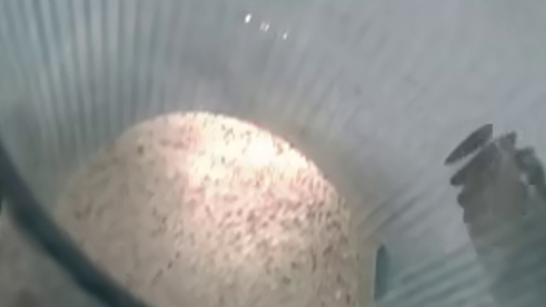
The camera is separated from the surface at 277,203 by 17.8 centimetres.
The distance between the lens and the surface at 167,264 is 16.2 centimetres.
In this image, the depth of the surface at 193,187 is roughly 17.3 centimetres.
